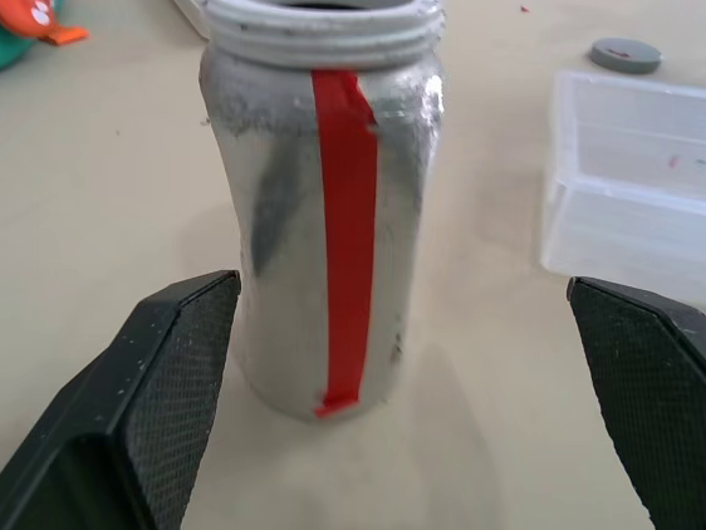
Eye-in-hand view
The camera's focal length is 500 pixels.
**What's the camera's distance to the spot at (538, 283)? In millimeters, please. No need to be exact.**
182 millimeters.

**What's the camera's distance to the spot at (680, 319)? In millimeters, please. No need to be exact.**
72 millimeters.

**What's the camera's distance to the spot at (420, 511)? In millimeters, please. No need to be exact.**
122 millimeters.

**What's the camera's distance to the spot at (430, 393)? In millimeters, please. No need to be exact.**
146 millimeters.

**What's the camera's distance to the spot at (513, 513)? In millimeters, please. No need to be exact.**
120 millimeters.

